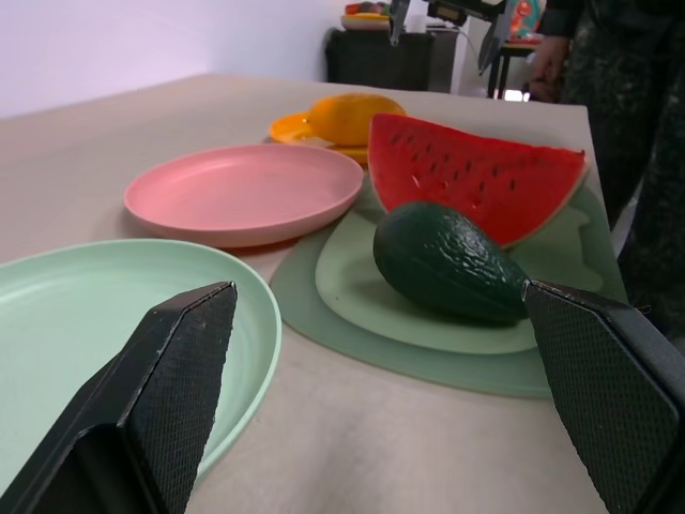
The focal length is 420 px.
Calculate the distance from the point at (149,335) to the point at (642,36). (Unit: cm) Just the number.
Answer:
104.1
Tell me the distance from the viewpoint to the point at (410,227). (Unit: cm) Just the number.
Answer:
21.4
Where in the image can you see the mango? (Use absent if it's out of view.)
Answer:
(352,115)
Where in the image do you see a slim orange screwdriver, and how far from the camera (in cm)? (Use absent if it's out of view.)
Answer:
absent
